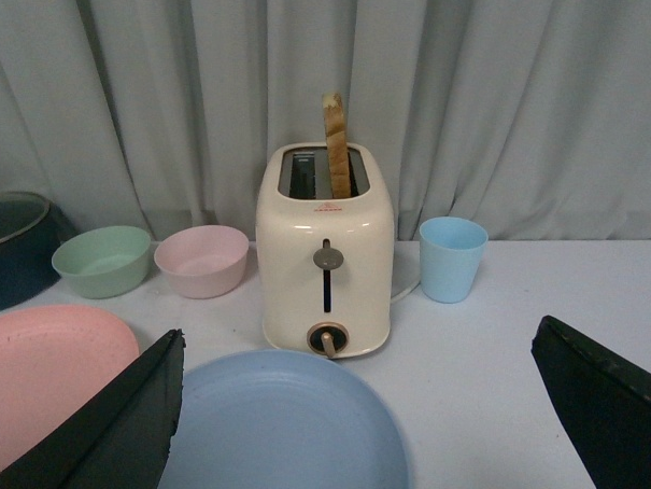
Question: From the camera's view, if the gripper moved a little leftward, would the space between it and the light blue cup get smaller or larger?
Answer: larger

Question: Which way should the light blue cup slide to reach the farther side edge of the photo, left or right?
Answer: left

